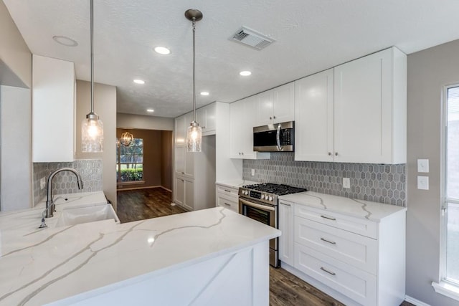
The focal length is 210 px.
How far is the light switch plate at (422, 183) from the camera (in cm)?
201.0
